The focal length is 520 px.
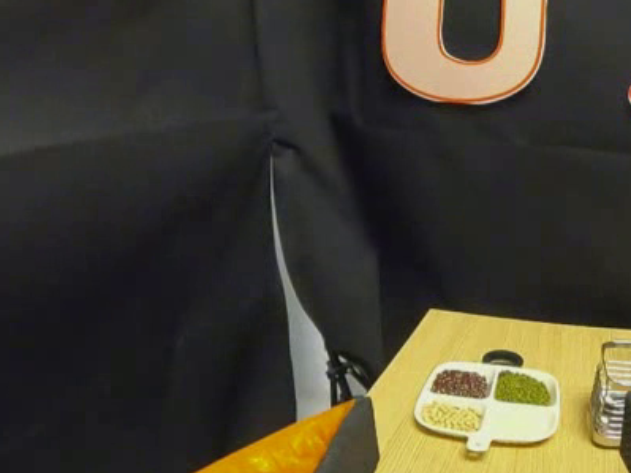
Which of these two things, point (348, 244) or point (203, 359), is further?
point (348, 244)

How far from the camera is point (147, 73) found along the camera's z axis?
0.740 m

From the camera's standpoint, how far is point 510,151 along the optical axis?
2.472 feet

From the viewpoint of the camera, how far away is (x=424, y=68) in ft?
2.578

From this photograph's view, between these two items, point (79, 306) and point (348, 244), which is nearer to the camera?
point (79, 306)

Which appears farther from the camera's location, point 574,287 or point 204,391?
point 204,391

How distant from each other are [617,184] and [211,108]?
2.282 ft

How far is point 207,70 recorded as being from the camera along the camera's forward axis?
83.9 cm

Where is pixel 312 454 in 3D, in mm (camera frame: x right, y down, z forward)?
(-5, 66, 126)

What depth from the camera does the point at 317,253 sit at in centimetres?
104.0

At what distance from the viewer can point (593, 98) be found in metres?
0.651

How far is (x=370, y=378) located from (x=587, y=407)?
68.4 cm

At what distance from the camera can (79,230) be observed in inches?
25.76

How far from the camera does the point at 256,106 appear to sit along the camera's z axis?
937 millimetres

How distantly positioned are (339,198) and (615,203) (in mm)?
530

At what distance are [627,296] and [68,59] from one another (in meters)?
0.967

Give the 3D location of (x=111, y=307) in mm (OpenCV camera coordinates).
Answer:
(-308, 119, 703)

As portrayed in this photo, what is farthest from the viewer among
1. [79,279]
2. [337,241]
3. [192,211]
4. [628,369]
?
[337,241]

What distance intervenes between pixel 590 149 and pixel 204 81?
65.9cm

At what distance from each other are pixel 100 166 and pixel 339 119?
47.6 centimetres

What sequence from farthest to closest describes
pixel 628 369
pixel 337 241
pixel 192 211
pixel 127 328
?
1. pixel 337 241
2. pixel 192 211
3. pixel 127 328
4. pixel 628 369

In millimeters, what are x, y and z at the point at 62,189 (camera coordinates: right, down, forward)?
(-352, -61, 628)

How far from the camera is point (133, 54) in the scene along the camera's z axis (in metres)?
0.712
